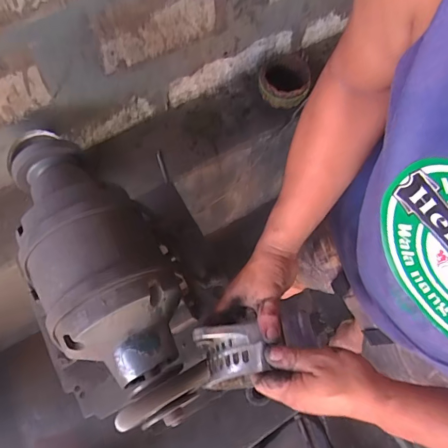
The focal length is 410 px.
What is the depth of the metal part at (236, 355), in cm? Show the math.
Edge pixels: (196, 345), (261, 333)
Physical size ≈ 7.9 cm
Apparent size = √((261 - 196)² + (345 - 333)²) = 66 px
Distance from the camera = focal length · physical size / apparent size = 410 · 7.9 / 66 = 49.1 cm
